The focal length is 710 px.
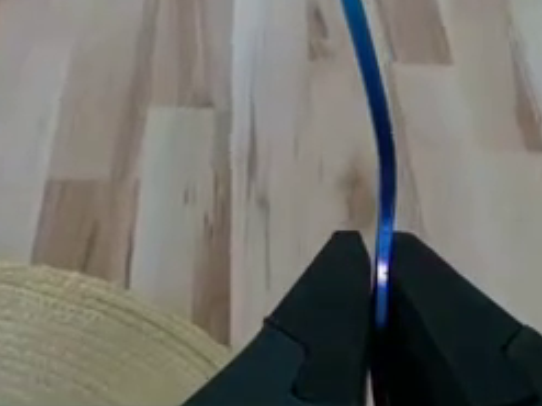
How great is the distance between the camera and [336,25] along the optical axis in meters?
0.441

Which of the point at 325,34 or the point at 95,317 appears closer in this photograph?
the point at 95,317

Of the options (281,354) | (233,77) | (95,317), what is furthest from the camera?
(233,77)

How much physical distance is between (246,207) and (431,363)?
0.289 meters

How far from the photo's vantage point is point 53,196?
35.4cm

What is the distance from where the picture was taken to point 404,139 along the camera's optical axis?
1.293ft

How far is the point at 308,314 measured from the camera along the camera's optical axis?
7.8 centimetres

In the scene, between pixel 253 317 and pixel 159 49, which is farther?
pixel 159 49

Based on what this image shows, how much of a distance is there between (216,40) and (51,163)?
0.124 meters

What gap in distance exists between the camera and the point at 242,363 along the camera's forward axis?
68mm

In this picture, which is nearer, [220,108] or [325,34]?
[220,108]

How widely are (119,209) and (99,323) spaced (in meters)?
0.060

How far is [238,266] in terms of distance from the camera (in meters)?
0.341

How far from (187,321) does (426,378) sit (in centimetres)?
25.6

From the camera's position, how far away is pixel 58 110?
1.255 ft

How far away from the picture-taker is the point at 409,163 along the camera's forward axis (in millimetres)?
386

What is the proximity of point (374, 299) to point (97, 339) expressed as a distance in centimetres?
25.1

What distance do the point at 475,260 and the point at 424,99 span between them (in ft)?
0.351

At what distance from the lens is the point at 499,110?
0.413 metres

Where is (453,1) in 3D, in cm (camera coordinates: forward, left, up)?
(46.4, -12.3, 13.6)

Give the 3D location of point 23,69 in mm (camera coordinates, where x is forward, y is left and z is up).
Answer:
(397, 136, 74)

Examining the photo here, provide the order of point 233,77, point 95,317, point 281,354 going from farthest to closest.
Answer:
point 233,77
point 95,317
point 281,354

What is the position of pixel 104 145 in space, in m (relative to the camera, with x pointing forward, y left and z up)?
(0.374, 0.086, 0.030)
